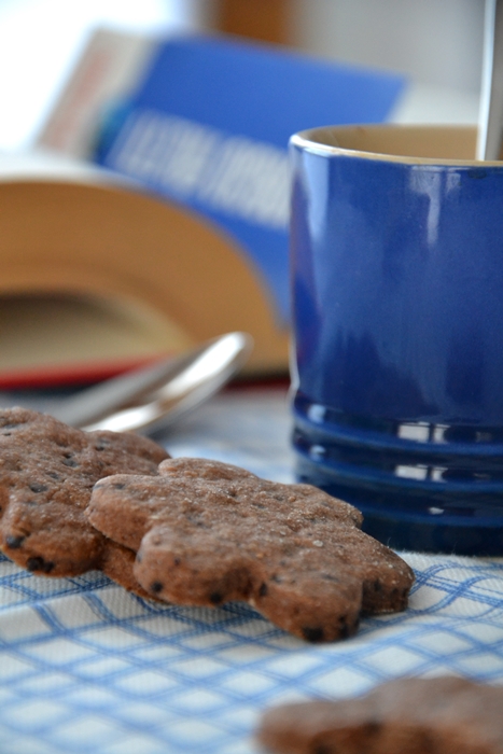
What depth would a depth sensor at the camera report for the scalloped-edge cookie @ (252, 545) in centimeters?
25.6
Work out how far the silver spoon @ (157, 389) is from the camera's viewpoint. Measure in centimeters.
36.8
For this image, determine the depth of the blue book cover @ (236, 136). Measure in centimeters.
49.2
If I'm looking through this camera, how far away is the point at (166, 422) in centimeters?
35.9
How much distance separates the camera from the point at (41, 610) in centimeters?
26.0
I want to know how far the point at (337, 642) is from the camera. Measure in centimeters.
25.2
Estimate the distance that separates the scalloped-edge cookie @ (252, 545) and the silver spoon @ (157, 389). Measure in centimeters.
11.8
